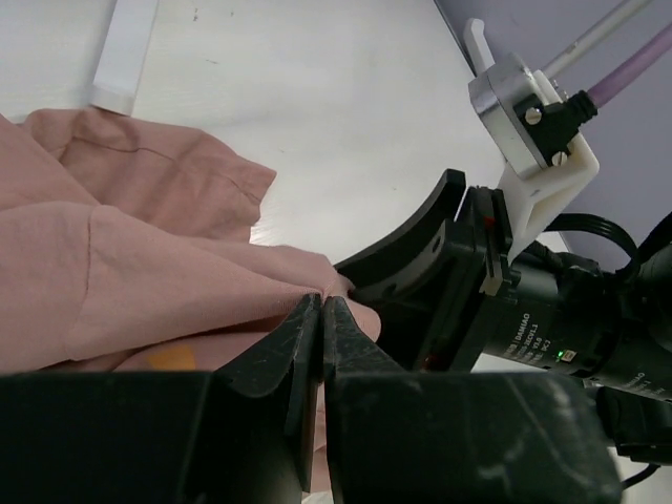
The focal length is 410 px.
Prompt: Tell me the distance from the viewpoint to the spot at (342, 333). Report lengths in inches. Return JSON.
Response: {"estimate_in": 4.1}

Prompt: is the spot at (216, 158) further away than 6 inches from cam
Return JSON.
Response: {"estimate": true}

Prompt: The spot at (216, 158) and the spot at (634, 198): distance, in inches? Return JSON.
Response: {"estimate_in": 24.3}

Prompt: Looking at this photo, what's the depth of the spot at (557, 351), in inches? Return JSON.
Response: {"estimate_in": 7.5}

